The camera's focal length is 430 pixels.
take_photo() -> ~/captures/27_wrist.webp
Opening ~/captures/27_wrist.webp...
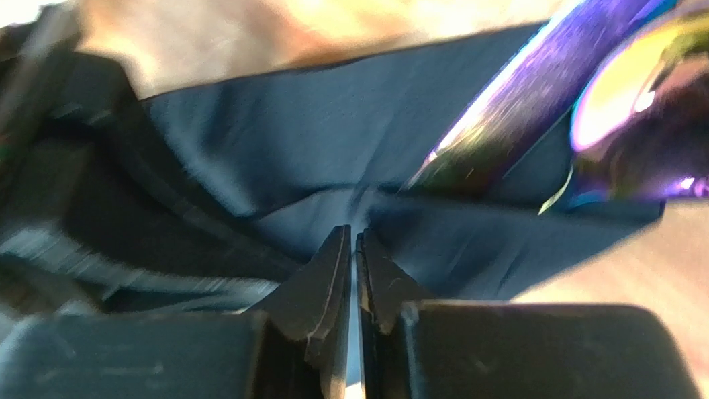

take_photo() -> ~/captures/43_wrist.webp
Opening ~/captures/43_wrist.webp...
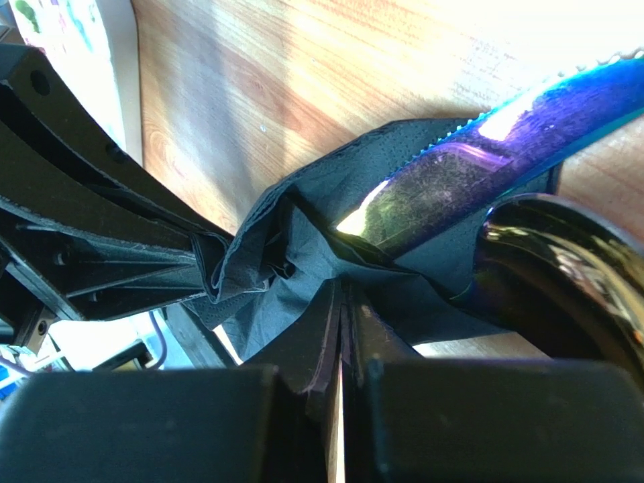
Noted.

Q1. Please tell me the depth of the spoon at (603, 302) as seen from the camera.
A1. It's roughly 3.2 inches from the lens.

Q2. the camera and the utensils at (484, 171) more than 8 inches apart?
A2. No

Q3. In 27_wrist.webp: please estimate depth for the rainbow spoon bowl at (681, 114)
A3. Around 3.4 inches.

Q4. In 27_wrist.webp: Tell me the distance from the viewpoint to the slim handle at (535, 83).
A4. Maybe 4.1 inches.

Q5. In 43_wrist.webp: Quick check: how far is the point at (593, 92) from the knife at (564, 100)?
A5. Around 0.2 inches, point to point.

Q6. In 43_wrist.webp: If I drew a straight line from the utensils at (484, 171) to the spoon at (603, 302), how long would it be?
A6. It's about 1.4 inches.

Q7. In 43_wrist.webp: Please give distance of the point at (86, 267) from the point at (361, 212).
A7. I'd say 4.6 inches.

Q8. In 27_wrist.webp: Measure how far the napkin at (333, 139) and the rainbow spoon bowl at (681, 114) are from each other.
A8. 3.6 inches

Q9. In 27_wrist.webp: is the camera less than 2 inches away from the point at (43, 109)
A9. No

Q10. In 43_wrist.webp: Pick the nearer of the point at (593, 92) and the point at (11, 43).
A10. Going with the point at (593, 92).

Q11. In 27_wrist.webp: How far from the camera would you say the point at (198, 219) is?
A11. The depth is 5.4 inches.

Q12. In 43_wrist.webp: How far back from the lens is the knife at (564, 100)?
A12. About 2.8 inches.

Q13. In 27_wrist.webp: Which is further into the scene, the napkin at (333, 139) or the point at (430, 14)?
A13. My answer is the napkin at (333, 139).

